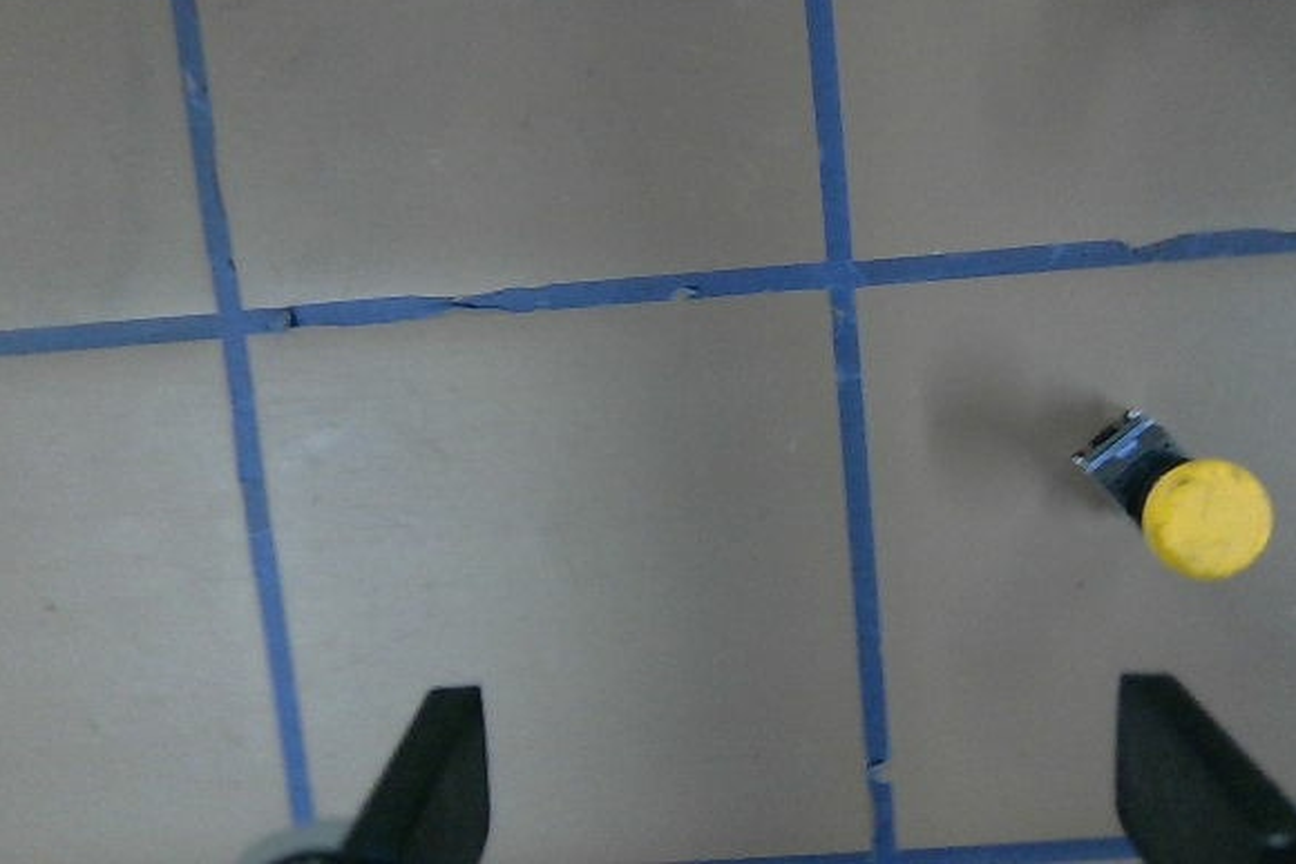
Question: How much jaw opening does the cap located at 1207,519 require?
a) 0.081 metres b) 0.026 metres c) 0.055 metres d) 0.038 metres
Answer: d)

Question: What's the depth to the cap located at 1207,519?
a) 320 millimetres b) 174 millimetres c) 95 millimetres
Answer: a)

